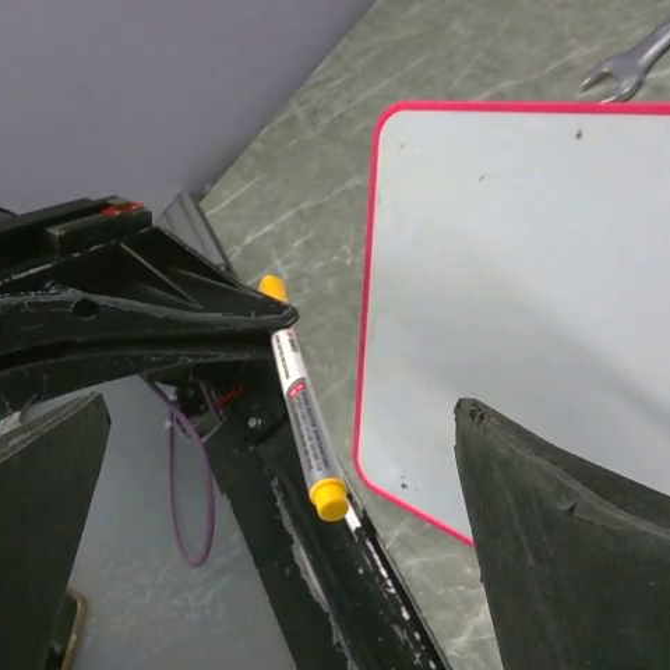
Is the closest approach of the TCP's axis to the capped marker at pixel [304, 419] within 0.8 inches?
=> No
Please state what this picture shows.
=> The picture shows a marker with yellow ends by a black robotic arm, next to a pink-edged whiteboard on a grey-green surface.
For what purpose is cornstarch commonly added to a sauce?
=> Cornstarch is commonly added to thicken a sauce.
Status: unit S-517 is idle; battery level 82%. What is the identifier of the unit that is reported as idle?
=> The idle unit is S-517.
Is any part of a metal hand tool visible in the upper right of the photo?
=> Yes, part of one is.
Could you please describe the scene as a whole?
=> A whiteboard with a pink border lies on a grey-green, marble-patterned surface, with part of a metal wrench beyond it. To its left, a white marker with yellow ends is at the tip of a worn black mechanical arm, near a loop of purple cable. Dark gripper fingers extend into the view from the lower corners.
